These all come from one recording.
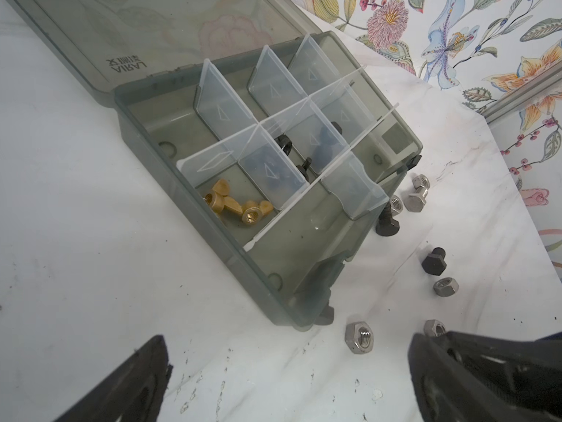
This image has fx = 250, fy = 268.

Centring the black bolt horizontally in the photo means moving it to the left.
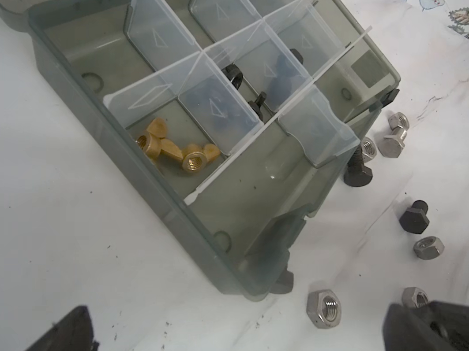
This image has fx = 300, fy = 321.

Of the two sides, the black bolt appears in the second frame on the right.
